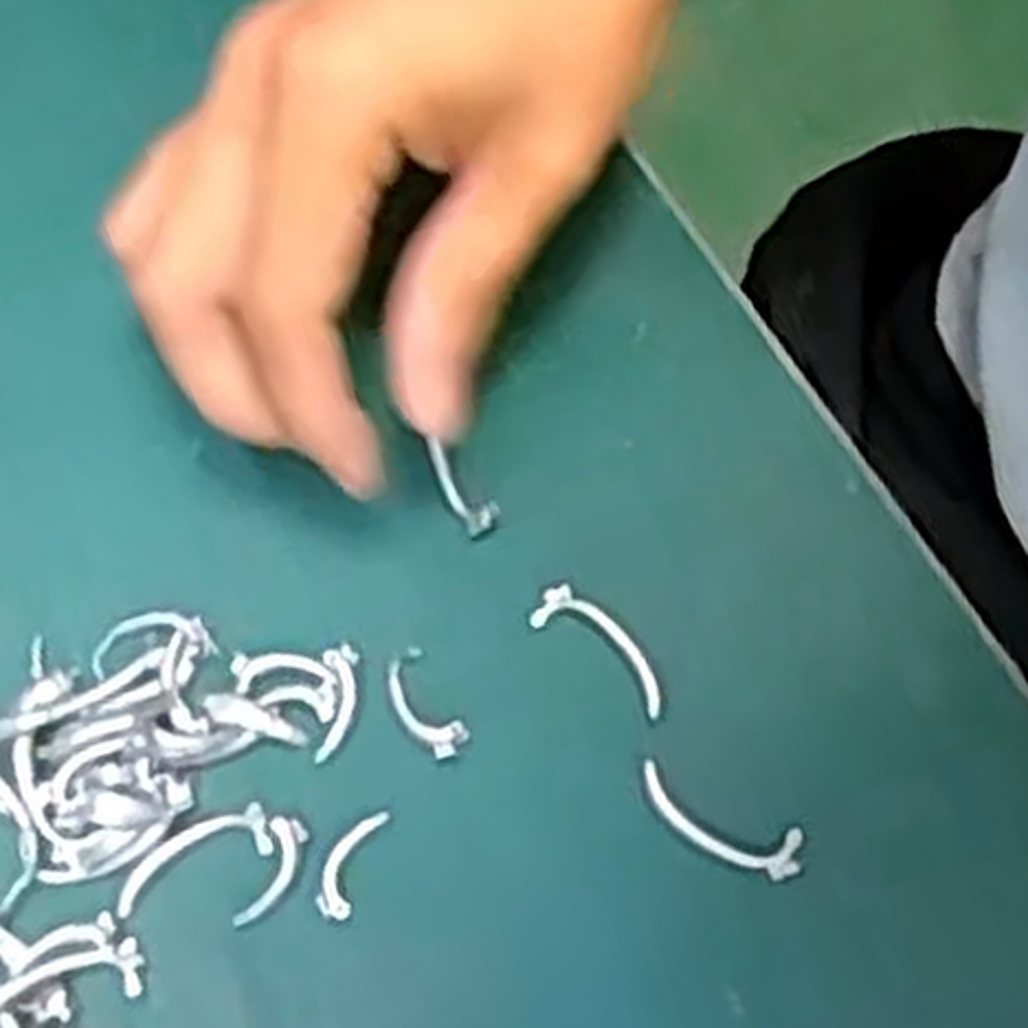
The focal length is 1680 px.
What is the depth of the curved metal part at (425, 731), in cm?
30.4
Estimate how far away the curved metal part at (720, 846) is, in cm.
29.4
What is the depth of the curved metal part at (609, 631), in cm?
30.8
